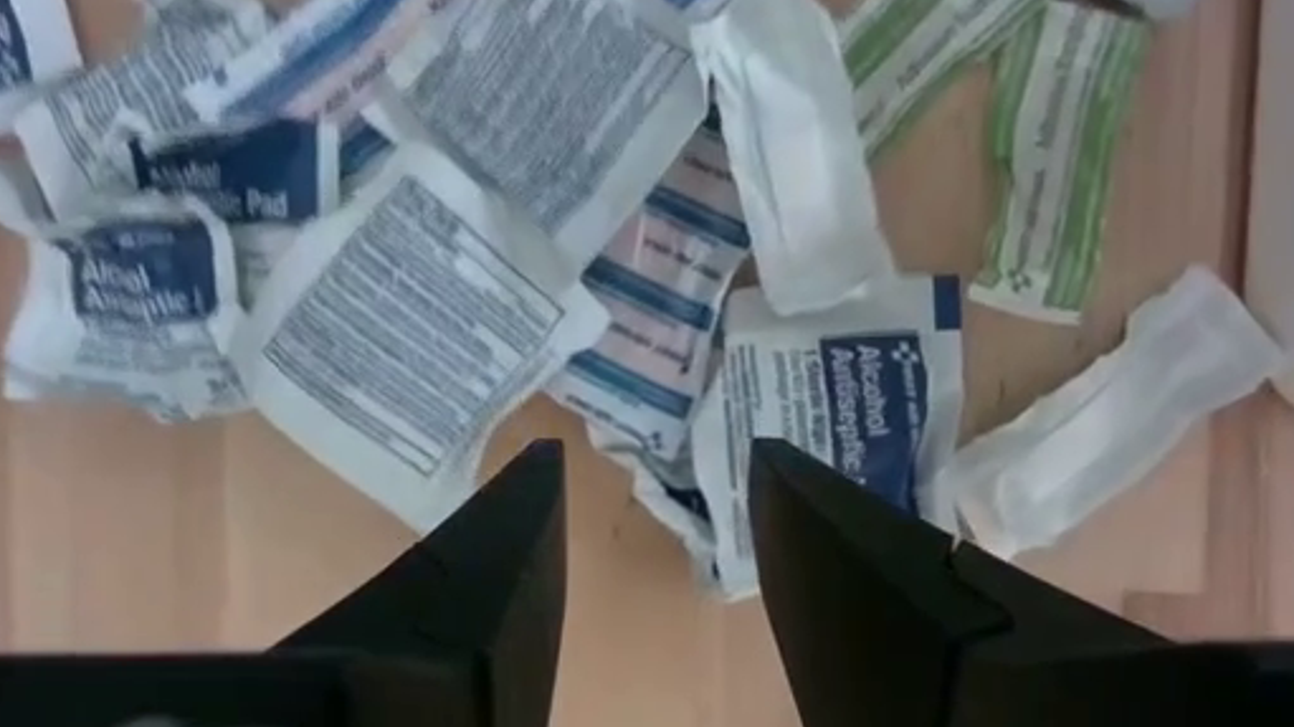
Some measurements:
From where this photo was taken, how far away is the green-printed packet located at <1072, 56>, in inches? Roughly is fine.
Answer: 5in
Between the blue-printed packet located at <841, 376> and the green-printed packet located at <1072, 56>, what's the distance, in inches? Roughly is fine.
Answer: 3in
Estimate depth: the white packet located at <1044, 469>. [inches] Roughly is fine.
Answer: 6in
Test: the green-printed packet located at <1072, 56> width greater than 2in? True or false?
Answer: false
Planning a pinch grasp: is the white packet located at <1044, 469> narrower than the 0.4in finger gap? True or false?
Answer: false
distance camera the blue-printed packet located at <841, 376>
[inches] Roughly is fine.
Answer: 6in
